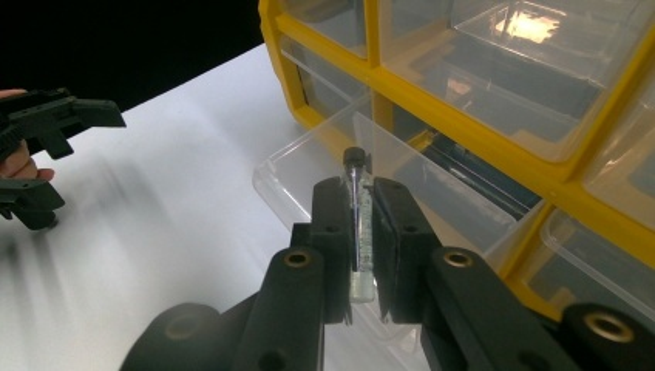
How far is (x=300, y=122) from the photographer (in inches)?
13.99

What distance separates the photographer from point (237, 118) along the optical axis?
0.396 metres

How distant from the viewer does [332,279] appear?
74 millimetres

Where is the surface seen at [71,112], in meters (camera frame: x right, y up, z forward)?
(-0.221, 0.063, 0.288)

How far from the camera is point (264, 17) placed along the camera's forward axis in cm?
28.3

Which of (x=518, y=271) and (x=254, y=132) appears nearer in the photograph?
(x=518, y=271)

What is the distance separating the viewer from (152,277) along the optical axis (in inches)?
11.02

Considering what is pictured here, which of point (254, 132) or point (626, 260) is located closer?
point (626, 260)

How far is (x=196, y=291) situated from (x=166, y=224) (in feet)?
0.267

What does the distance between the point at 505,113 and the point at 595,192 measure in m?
0.047

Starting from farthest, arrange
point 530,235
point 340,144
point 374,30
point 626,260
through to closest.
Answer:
point 340,144
point 374,30
point 530,235
point 626,260

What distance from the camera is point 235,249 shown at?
28.4cm

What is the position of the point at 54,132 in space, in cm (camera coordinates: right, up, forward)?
(-23.8, 4.6, 29.1)

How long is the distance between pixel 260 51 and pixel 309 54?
0.824 ft

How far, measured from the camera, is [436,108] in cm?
17.7

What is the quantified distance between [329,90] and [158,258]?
0.680 feet

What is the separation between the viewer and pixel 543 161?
0.465 feet

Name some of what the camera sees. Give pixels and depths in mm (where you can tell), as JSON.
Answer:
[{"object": "thin clear tube", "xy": [359, 232]}, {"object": "white table", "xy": [155, 232], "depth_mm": 309}, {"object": "yellow cabinet", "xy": [495, 122], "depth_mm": 156}, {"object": "open drawer", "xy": [309, 166], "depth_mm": 211}]
